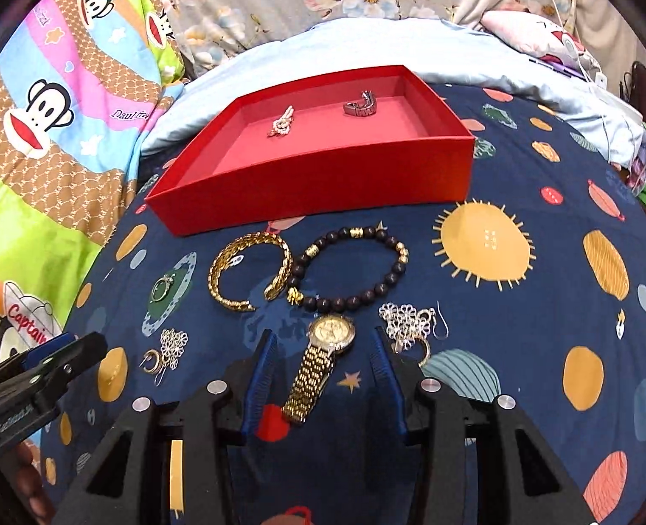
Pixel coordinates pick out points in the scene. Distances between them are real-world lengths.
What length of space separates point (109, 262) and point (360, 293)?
29.0 cm

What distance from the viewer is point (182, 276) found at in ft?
0.61

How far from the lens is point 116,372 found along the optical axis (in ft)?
0.47

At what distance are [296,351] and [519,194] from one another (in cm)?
19.2

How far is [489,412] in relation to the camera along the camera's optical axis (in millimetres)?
62

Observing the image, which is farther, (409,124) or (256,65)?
(256,65)

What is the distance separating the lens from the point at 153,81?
0.50 meters

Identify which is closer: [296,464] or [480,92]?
[296,464]

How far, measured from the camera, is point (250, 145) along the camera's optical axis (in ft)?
0.96

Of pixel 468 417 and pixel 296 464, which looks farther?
pixel 296 464

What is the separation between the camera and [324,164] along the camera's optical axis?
0.15 meters

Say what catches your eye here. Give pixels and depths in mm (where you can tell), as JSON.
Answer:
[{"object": "red tray", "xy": [322, 190], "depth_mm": 164}, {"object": "gold hoop", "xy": [157, 362]}, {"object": "dark bead bracelet", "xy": [352, 269]}, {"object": "gold bangle", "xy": [250, 275]}, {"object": "gold watch", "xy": [322, 360], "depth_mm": 114}, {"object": "silver ring", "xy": [162, 287]}]

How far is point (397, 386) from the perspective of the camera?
7.6 cm

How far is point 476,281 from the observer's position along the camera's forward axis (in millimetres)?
127

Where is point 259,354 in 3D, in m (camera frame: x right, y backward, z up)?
(-0.025, -0.097, -0.036)

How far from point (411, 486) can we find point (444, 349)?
0.221 feet

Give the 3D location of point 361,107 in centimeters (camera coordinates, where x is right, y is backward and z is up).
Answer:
(4.5, -26.9, 18.3)

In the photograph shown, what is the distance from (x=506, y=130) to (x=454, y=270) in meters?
0.21
